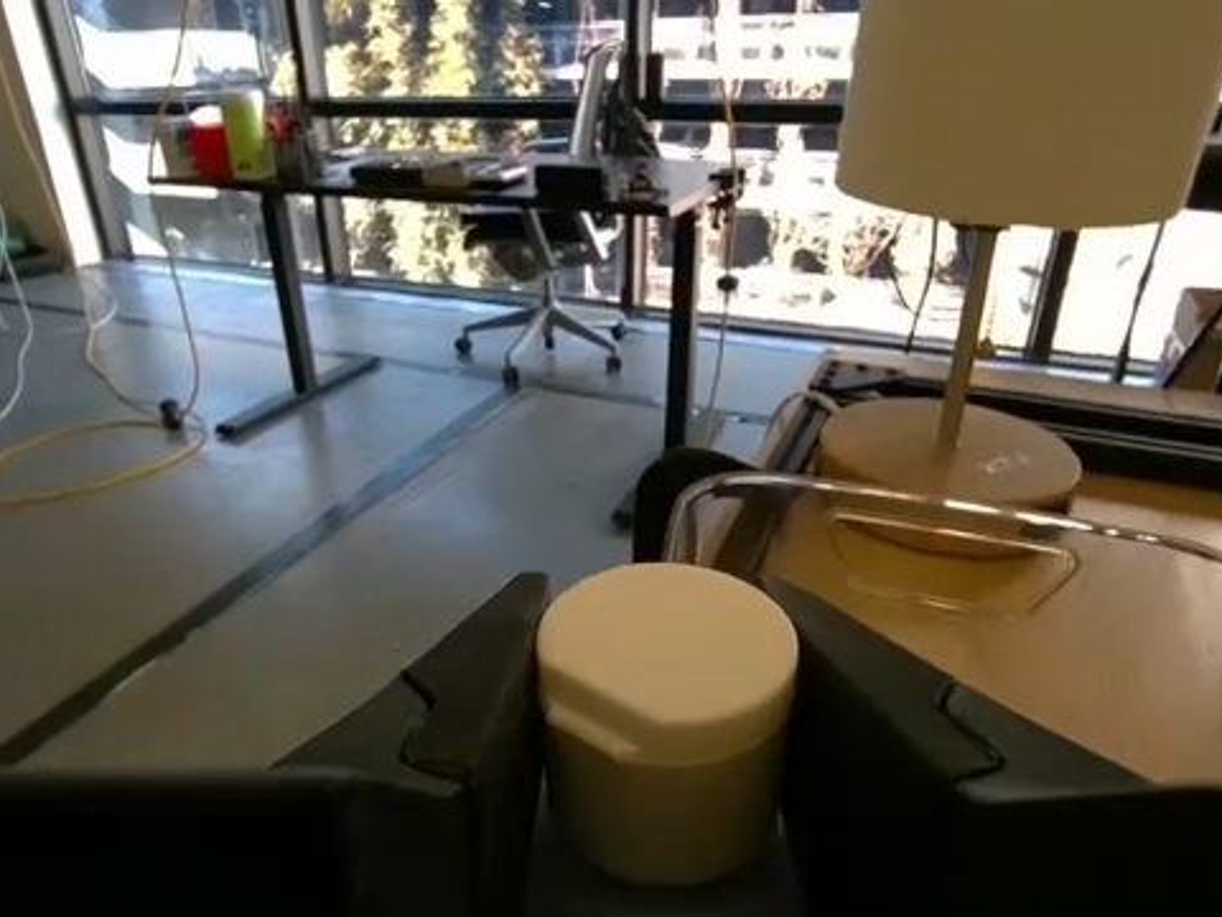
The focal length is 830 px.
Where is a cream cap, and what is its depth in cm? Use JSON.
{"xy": [665, 714], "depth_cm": 7.7}
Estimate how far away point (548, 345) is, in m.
3.141
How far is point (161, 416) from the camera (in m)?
2.659
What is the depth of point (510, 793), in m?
0.073
